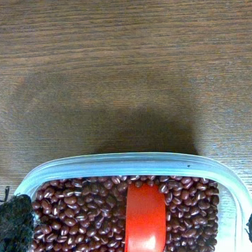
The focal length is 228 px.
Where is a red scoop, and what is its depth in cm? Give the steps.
Location: (146, 209)
Edges: (126, 218), (165, 218)
Apparent size = 165 − 126 = 39 px
Real size ≈ 2.9 cm
Distance from the camera = focal length × real size / apparent size = 228 × 2.9 / 39 = 17.0 cm
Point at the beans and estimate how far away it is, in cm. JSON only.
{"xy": [78, 209], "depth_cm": 16.3}
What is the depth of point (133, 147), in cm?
21.3
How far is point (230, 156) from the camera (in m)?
0.209
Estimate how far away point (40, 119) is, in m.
0.213
